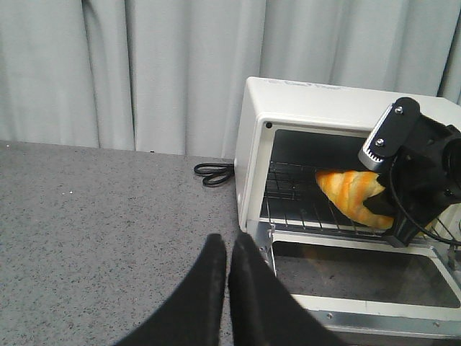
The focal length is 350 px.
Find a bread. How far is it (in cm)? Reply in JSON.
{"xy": [348, 187], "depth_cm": 47.1}
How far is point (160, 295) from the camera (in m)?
0.420
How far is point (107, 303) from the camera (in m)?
0.404
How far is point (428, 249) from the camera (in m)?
0.496
